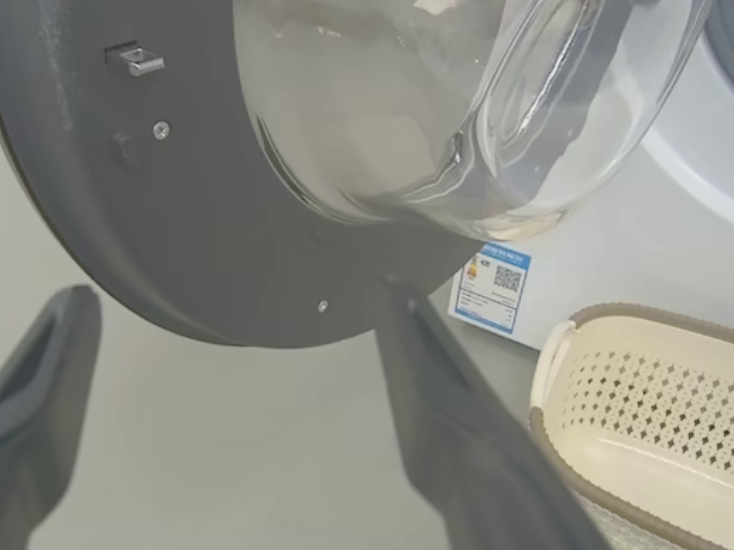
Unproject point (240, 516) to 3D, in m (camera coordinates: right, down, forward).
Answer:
(-0.107, 0.201, 0.594)

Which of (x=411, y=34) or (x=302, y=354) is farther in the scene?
(x=302, y=354)

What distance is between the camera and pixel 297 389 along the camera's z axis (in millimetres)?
703

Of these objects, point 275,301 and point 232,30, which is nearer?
point 232,30

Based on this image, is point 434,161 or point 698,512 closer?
point 434,161

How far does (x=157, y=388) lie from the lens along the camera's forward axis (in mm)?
689

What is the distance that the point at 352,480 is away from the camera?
0.632 metres

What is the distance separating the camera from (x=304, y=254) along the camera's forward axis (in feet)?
1.104

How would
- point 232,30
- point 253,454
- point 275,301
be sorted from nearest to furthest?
1. point 232,30
2. point 275,301
3. point 253,454

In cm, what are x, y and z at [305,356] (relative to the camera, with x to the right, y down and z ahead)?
(-6.6, 8.5, 73.8)

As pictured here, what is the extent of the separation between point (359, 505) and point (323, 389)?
0.127m

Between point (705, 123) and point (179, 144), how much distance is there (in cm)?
45.9

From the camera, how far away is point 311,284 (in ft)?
1.161

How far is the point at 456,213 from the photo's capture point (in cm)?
29.3

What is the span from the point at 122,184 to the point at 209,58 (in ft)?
0.181

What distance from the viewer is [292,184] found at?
0.305m

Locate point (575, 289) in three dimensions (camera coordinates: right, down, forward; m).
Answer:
(0.190, 0.012, 0.683)

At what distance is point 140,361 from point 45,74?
22.16 inches

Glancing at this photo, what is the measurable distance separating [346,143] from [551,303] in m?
0.468

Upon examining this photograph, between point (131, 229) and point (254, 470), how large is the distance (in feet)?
1.416

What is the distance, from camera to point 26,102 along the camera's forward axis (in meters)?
0.198

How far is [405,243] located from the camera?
41.2 centimetres

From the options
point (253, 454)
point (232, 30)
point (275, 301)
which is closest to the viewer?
point (232, 30)
